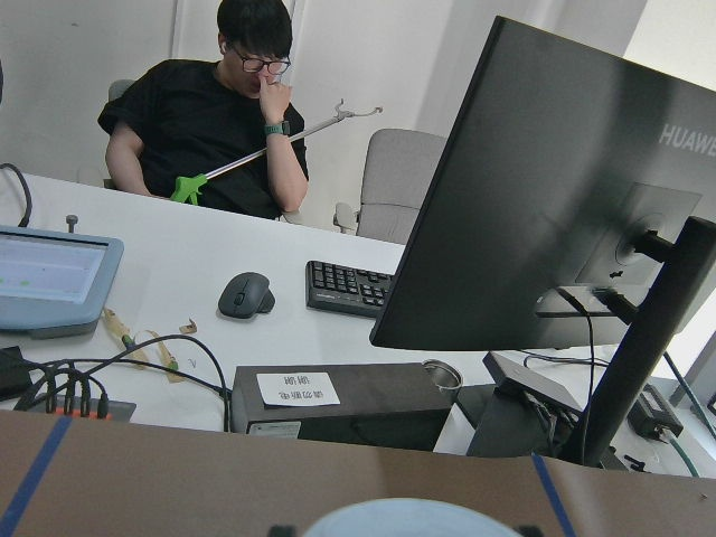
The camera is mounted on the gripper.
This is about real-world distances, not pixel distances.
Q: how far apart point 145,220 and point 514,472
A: 74cm
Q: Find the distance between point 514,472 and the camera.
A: 46cm
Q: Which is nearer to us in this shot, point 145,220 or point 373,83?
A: point 145,220
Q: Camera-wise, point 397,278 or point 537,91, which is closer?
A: point 537,91
